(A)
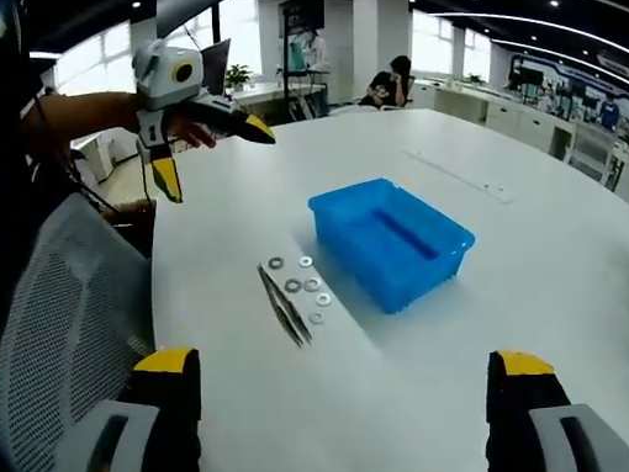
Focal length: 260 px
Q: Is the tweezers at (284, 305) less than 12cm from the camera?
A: No.
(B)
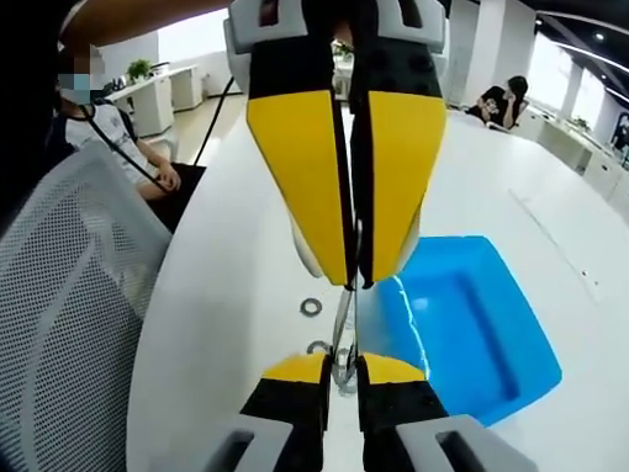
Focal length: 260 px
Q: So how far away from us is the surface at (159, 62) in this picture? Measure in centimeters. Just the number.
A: 327.2
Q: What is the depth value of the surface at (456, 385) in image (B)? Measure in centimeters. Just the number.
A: 16.4
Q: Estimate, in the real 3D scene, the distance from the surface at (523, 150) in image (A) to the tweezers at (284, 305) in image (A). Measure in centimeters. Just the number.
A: 90.5
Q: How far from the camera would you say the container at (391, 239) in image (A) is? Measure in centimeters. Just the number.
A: 32.3
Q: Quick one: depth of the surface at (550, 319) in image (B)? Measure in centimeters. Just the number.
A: 19.8
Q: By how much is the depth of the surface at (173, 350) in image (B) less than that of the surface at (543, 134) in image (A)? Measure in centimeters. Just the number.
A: 132.4
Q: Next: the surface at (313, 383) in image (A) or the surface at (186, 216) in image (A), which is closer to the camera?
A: surface at (313, 383) in image (A)
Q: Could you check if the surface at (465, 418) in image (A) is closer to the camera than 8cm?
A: No.
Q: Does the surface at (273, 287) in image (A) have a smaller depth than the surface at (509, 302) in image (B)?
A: No.
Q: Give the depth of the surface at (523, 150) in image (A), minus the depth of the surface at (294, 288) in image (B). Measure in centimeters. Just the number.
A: 39.9
